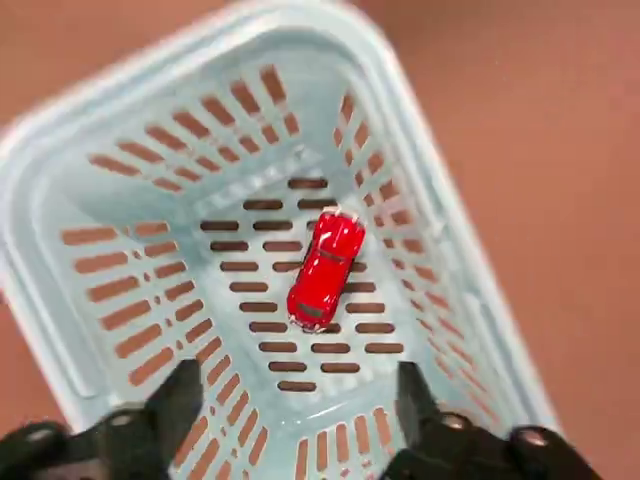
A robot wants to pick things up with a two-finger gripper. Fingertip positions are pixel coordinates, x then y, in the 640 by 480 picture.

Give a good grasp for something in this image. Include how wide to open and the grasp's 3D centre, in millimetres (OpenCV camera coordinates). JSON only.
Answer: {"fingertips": [[291, 262], [353, 287]], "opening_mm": 63, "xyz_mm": [1, 28, 366]}

